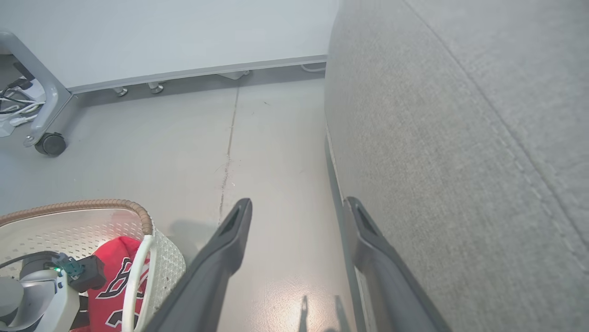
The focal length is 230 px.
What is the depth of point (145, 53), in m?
0.545
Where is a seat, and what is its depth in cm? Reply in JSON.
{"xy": [460, 138], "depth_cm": 11.0}
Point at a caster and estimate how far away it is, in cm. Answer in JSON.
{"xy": [49, 144], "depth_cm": 53.9}
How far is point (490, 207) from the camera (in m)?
0.092
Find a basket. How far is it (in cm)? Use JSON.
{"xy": [91, 205], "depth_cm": 29.5}
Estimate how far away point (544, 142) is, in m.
0.084
